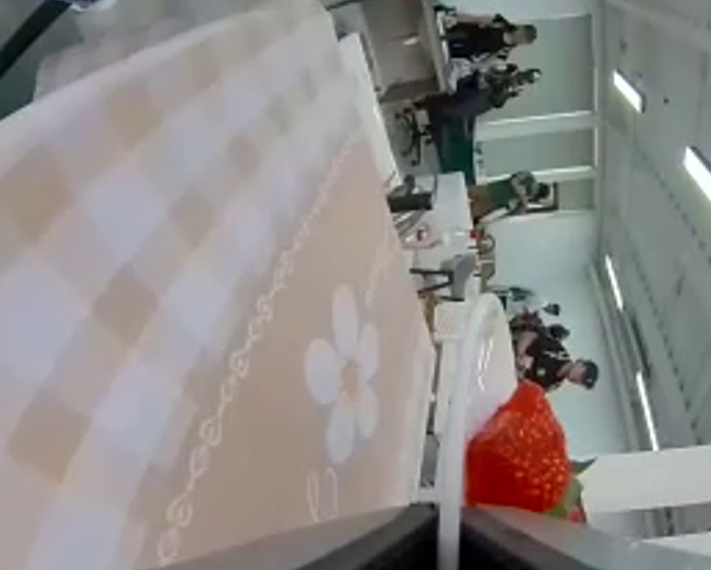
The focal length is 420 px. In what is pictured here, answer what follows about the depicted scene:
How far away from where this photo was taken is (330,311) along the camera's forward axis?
1.364ft

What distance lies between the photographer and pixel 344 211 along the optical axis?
1.528ft

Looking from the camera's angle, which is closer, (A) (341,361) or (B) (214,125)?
(B) (214,125)

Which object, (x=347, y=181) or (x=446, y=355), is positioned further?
(x=446, y=355)

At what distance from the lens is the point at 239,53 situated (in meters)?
0.30

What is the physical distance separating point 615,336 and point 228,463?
197.13 inches

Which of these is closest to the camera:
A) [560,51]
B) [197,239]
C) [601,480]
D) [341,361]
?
[197,239]

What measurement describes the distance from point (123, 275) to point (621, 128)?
5556mm

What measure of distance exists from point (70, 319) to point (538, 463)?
7.78 inches

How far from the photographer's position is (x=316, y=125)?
0.42 m

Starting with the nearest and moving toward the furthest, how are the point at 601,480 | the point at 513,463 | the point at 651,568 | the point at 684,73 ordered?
the point at 651,568 → the point at 513,463 → the point at 601,480 → the point at 684,73

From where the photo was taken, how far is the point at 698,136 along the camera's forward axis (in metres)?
2.82

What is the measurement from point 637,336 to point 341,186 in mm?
4918

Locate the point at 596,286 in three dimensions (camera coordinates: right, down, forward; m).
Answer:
(2.870, -0.004, 4.467)

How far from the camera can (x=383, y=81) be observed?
3.19 meters

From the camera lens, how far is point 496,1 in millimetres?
4346

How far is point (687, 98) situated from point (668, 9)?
88.5cm

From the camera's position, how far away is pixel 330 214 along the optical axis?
0.44 m

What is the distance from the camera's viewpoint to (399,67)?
10.032 ft

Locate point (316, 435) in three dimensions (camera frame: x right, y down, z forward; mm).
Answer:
(-37, 134, 364)

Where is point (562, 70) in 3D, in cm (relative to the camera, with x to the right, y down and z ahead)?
(237.2, -262.5, 428.8)

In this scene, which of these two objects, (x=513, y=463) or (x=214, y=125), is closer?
(x=513, y=463)

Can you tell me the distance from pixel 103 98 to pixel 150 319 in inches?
4.56
